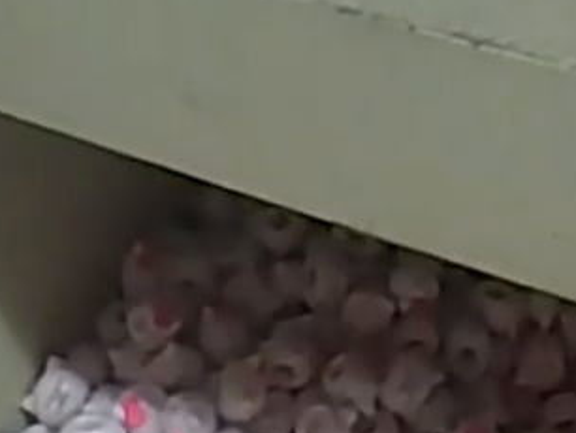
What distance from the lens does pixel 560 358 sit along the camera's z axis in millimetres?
592

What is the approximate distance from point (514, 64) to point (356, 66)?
0.131 ft

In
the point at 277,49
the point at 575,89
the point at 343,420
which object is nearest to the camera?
the point at 575,89

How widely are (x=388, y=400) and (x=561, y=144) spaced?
25.8 cm

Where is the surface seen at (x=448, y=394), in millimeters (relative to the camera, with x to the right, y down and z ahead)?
(70, 77, 583)

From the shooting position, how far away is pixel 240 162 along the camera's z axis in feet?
1.161

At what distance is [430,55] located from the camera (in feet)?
1.026

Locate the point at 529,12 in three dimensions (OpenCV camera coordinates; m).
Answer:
(0.057, -0.048, 0.315)

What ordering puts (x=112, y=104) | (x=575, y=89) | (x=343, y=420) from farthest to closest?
(x=343, y=420), (x=112, y=104), (x=575, y=89)

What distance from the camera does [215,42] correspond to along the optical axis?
34.2 centimetres

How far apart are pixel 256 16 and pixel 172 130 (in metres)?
0.046

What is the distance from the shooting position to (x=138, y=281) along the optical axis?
58.9 cm

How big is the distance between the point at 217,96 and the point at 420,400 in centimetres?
23.8

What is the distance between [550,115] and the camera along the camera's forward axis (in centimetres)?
30.5

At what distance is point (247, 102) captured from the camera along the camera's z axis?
345mm

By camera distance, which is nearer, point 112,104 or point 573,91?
point 573,91

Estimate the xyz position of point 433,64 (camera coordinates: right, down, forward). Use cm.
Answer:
(3.4, -3.5, 31.3)

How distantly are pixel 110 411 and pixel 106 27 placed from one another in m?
0.225

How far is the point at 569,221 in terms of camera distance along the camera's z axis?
1.038 feet

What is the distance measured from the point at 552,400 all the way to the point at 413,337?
0.240 feet

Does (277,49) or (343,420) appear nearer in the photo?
(277,49)

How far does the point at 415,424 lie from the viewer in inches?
21.81

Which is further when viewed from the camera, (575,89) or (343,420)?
(343,420)
